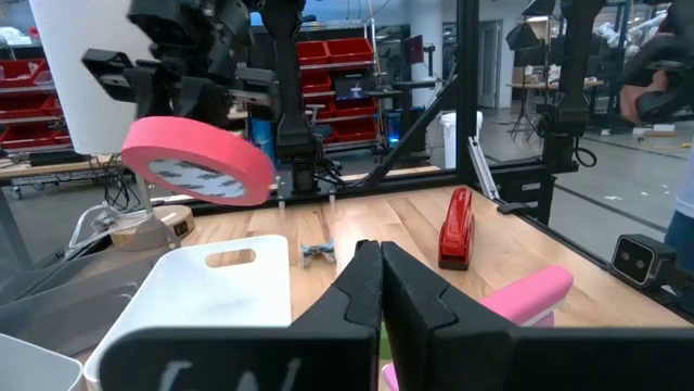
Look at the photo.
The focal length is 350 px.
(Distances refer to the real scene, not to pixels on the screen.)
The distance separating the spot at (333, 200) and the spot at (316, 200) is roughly 0.040 metres.
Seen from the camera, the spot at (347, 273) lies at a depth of 0.082 metres.
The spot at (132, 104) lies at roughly 0.537 metres from the camera.
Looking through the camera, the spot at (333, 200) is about 0.742 metres away.
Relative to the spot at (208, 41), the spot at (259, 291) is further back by 0.089 metres.
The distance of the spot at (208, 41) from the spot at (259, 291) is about 0.276 metres.
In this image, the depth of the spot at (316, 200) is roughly 0.754 metres.
